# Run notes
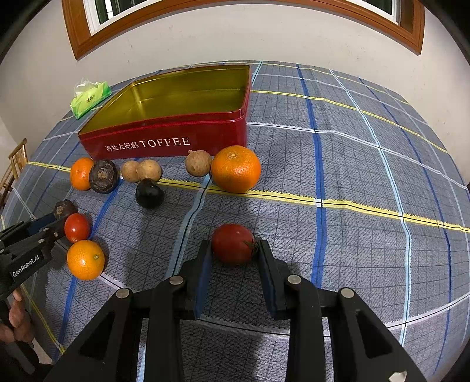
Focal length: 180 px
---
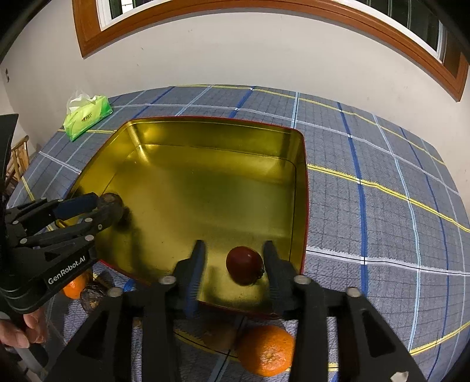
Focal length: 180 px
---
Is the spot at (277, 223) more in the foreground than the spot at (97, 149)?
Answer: yes
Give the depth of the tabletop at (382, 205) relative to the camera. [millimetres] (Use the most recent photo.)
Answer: about 175 millimeters
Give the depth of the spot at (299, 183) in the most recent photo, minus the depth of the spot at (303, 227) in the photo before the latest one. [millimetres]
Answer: 27 millimeters
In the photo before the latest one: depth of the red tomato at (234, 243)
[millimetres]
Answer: about 107 millimeters
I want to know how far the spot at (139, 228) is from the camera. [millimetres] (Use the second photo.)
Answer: about 168 millimeters
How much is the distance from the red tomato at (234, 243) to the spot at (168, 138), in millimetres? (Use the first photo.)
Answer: about 124 millimeters
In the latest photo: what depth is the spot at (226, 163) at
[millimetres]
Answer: about 214 millimeters
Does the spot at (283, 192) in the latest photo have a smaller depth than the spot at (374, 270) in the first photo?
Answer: no
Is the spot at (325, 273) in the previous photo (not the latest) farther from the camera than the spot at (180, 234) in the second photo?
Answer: no
